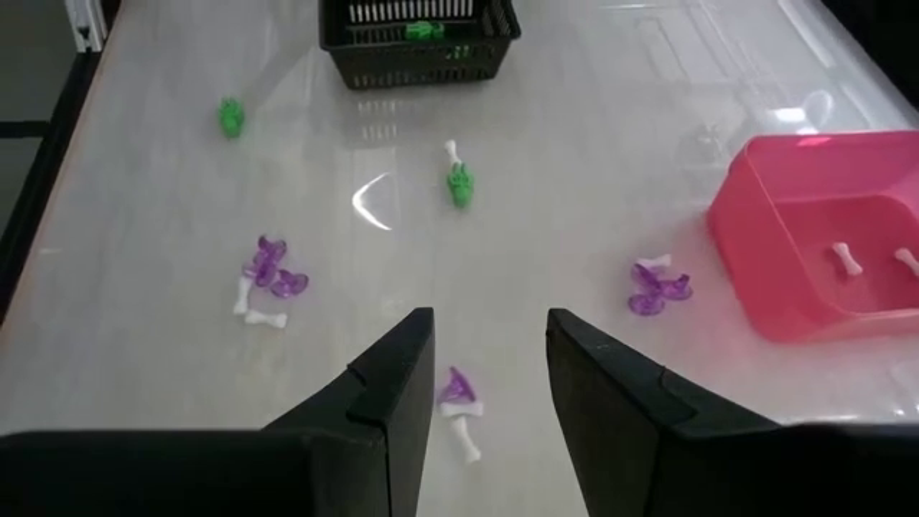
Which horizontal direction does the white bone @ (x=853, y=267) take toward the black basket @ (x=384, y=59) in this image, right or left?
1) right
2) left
2
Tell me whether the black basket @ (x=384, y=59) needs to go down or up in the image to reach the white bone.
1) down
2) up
1
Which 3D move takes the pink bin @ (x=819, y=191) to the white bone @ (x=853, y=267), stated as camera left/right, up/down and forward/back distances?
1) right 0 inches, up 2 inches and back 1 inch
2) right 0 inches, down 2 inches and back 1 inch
2
